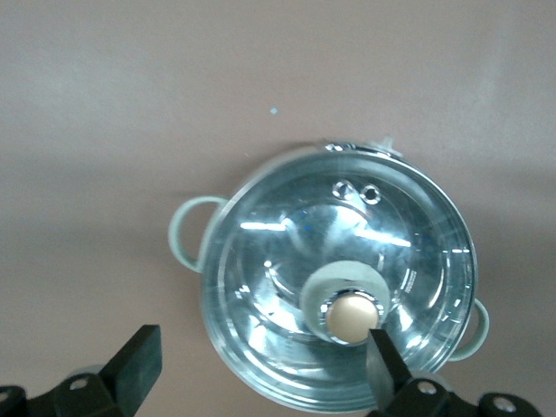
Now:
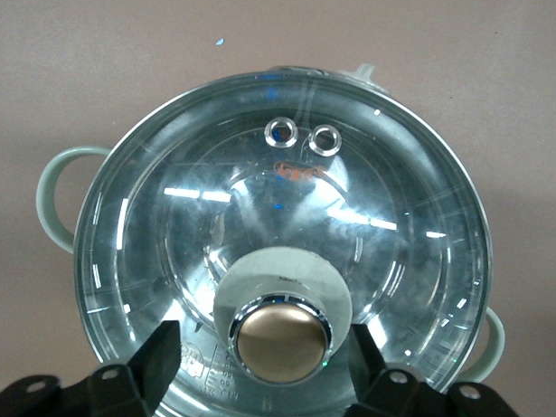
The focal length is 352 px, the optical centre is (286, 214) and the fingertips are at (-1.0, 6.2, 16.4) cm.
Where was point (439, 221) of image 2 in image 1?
[440, 239]
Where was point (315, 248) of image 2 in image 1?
[360, 261]
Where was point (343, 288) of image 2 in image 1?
[384, 285]
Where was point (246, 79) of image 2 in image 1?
[318, 155]
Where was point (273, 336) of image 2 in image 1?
[349, 314]
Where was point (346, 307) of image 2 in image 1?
[386, 297]
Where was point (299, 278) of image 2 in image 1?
[357, 279]
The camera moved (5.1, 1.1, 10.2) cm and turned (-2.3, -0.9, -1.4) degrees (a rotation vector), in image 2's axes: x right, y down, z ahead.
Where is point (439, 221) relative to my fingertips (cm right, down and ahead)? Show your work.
In image 1: (440, 239)
Lens distortion: small
Corrected for the turn = (440, 239) rotated by (2.3, 0.9, 1.4) degrees = (446, 229)
Shift in y = 229 − 221 = 8 px, too small to triangulate
Depth by eye ≈ 19.3 cm
Right of the camera = (x − centre x) × depth / focal length = (439 − 286) × 19.3 / 352 = 8.4 cm
Down from the camera = (y − centre y) × depth / focal length = (221 − 214) × 19.3 / 352 = 0.4 cm
Offset = (right, down, depth) − fingertips = (8.4, 0.4, 19.3) − (-1.0, 6.2, 16.4) = (9.4, -5.8, 2.9) cm
Is that point where the fingertips would close? no
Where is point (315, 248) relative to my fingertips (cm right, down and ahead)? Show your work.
In image 1: (360, 261)
Lens distortion: small
Corrected for the turn = (360, 261) rotated by (2.3, 0.9, 1.4) degrees = (364, 249)
Shift in x = 364 − 315 = 49 px
Pixels from centre = 364 − 286 = 78 px
Depth = (focal length × move right − pixels from centre × move ahead) / shift = (352 × 5.1 − 78 × 10.2) / 49 = (1795.2 − 795.6) / 49 = 999.6 / 49 = 20.4 cm
Right of the camera = (x − centre x) × depth / focal length = (315 − 286) × 20.4 / 352 = 1.7 cm
Down from the camera = (y − centre y) × depth / focal length = (248 − 214) × 20.4 / 352 = 2.0 cm
Offset = (right, down, depth) − fingertips = (1.7, 2.0, 20.4) − (-1.0, 6.2, 16.4) = (2.7, -4.2, 4.0) cm
Is that point where the fingertips would close? no
